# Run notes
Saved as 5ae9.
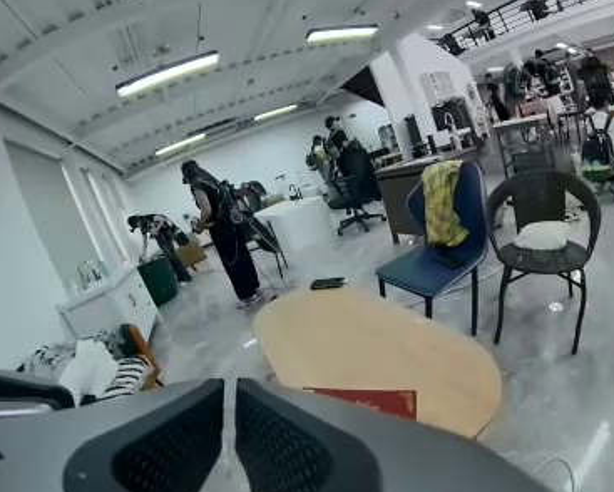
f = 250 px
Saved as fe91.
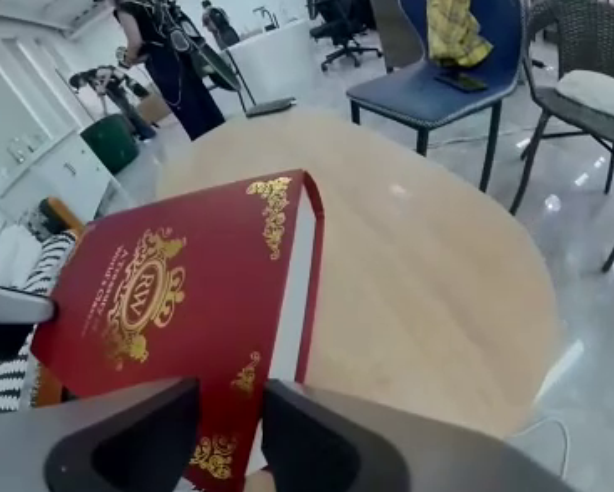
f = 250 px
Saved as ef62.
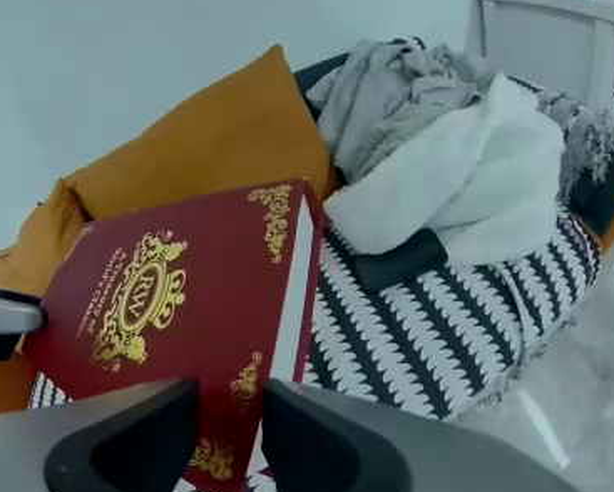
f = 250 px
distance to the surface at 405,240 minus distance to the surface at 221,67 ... -0.07 m
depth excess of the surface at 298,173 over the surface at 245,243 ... 0.38 m
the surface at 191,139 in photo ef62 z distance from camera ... 0.41 m
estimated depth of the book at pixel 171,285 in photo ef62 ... 0.12 m
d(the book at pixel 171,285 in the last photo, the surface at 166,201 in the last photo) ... 0.36 m
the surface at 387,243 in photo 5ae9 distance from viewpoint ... 2.74 m
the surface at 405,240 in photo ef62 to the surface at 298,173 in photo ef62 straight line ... 0.24 m
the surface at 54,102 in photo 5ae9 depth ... 1.70 m
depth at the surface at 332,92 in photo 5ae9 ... 5.44 m
